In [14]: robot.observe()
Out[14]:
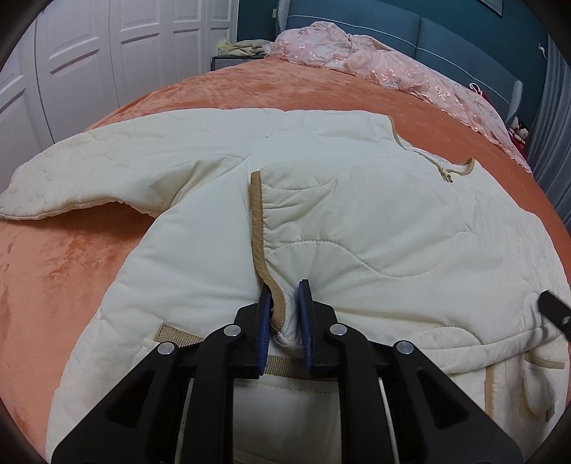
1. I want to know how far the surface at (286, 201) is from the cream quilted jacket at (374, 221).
approx. 5.5 cm
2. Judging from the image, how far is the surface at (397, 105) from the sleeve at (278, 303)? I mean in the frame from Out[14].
approx. 69.5 cm
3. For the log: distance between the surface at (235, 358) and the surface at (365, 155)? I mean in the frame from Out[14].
approx. 20.2 cm
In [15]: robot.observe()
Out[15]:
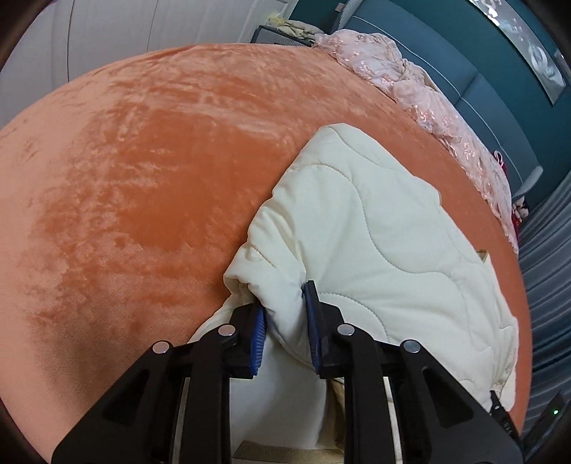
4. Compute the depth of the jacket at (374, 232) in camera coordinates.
approx. 15.2 cm
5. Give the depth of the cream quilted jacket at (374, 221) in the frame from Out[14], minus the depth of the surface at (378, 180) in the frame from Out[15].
-5.0 cm
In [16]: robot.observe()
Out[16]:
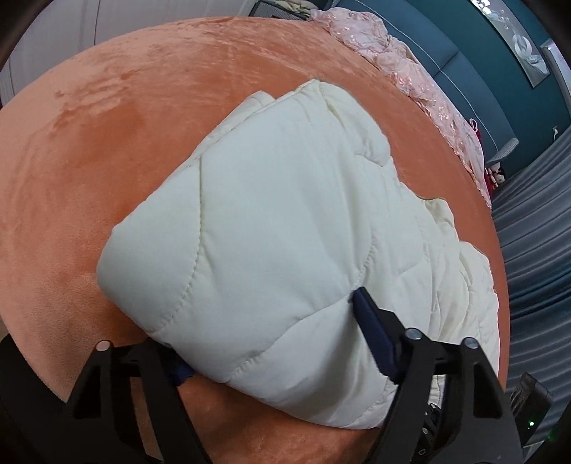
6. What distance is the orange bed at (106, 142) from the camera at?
approx. 13.0 cm
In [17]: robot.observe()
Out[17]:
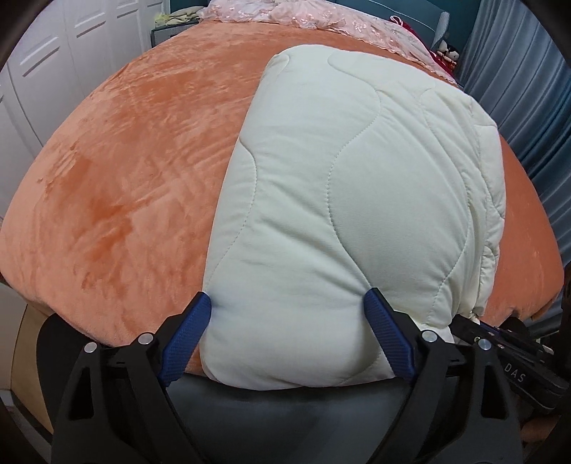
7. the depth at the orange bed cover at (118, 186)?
approx. 20.7 cm
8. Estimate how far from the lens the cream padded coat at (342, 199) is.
approx. 12.0 cm
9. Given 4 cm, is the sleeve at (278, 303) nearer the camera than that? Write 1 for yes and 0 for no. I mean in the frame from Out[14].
0
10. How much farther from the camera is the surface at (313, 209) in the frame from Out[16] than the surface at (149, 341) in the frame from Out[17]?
4.8 cm
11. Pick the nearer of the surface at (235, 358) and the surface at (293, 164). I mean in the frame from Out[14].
the surface at (235, 358)
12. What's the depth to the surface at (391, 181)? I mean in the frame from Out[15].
approx. 18.1 cm
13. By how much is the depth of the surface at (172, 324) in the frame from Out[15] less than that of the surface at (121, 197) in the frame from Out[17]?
10.2 cm
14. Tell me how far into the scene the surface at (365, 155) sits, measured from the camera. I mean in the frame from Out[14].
approx. 19.7 cm
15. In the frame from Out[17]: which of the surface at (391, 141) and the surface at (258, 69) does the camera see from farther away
the surface at (258, 69)
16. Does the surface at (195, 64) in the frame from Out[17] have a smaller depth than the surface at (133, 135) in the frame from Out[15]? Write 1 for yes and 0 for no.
0
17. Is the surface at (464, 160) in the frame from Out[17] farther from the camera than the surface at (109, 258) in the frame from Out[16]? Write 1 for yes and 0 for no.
1
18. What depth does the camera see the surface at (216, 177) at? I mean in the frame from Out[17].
approx. 23.6 cm
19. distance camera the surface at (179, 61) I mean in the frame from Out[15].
approx. 24.0 cm
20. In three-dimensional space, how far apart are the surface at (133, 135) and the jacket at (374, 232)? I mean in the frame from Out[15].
approx. 21.6 cm
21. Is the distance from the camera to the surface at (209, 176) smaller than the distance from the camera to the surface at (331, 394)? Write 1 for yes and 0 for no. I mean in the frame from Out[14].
0
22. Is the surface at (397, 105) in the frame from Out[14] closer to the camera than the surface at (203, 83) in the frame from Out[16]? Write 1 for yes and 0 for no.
0
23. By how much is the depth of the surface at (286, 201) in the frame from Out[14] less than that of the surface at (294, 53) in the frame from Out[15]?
40.4 cm
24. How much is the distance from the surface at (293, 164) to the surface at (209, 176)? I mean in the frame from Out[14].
approx. 6.2 cm
